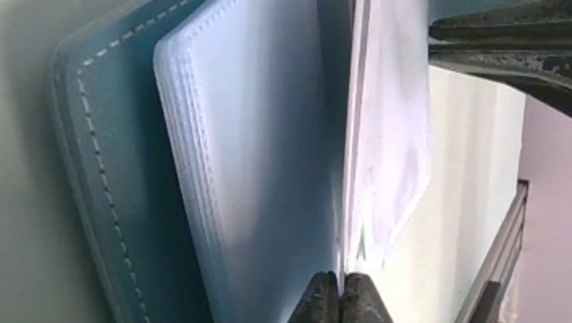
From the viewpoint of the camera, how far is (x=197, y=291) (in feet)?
0.406

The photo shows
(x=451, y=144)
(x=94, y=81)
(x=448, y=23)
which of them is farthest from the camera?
(x=451, y=144)

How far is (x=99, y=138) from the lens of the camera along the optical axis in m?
0.095

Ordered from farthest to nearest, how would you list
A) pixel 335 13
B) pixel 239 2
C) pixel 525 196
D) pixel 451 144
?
pixel 525 196
pixel 451 144
pixel 335 13
pixel 239 2

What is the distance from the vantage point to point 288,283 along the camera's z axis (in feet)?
0.466

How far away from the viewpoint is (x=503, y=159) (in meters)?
0.538

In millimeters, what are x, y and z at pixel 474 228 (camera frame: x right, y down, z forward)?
(124, 44, 446)

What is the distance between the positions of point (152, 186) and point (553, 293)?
712mm

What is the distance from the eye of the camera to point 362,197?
17.1cm

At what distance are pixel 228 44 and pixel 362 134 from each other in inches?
2.34

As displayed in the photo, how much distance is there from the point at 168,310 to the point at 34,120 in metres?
0.039

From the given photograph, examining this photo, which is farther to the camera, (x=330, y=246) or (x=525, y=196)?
(x=525, y=196)

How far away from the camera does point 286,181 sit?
0.455 feet

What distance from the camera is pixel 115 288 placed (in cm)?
10.6

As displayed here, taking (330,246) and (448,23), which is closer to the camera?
(330,246)

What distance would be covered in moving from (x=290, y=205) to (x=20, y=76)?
0.208 ft

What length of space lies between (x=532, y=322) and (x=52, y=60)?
75.1 cm

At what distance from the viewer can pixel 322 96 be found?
0.156 meters

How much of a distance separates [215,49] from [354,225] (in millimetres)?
72

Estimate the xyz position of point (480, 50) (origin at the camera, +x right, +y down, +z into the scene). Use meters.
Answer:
(0.058, -0.033, 0.203)

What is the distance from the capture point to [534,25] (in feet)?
0.622

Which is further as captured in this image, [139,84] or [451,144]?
[451,144]

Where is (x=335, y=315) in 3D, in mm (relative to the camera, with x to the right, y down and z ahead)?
(9, 26, 116)
